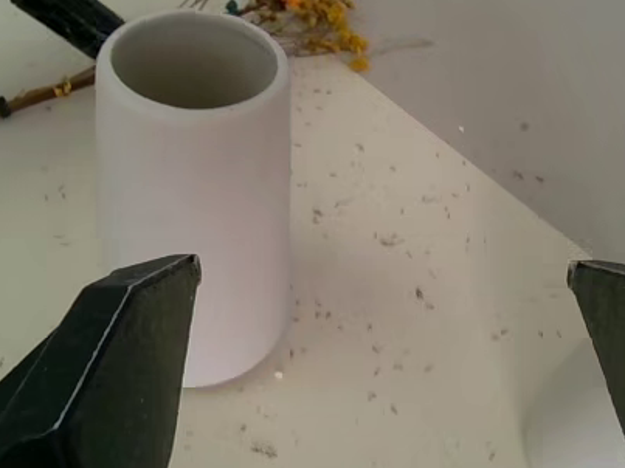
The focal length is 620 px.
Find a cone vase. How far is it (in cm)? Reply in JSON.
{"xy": [194, 191], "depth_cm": 17.8}
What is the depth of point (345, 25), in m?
0.460
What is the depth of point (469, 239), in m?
0.346
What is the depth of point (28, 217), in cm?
29.8
